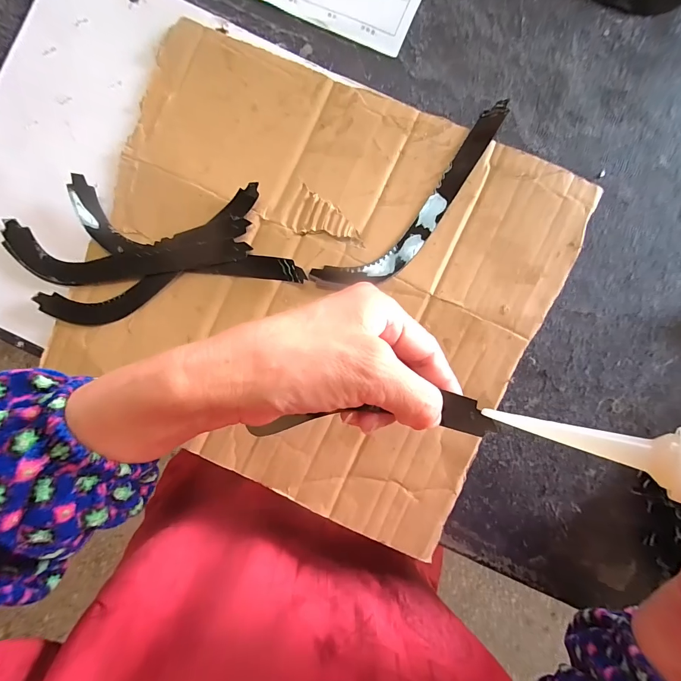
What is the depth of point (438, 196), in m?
0.274
